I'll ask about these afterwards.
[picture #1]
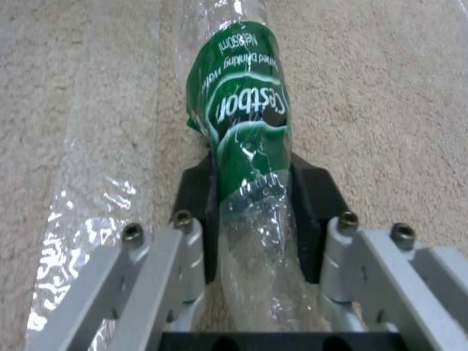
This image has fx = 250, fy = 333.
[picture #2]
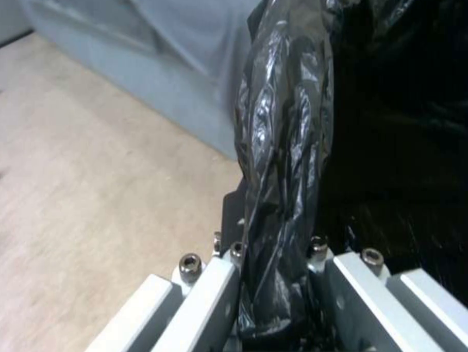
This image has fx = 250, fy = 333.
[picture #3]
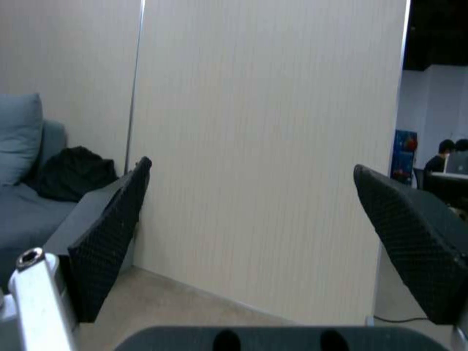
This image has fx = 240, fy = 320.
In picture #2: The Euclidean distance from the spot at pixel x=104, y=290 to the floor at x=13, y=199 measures 38 cm.
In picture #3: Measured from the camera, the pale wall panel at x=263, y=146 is 115 cm away.
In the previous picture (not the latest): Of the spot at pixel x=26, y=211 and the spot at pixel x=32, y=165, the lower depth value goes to the spot at pixel x=26, y=211.
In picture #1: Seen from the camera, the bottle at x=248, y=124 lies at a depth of 11 cm.
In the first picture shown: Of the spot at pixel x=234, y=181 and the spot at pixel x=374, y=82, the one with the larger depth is the spot at pixel x=374, y=82.
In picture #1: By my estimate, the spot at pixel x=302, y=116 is 21 cm from the camera.
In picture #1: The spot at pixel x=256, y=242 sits 10 cm from the camera.
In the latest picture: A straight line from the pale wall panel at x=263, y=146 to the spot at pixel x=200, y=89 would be 39 cm long.
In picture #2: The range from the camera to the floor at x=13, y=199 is 64 cm.
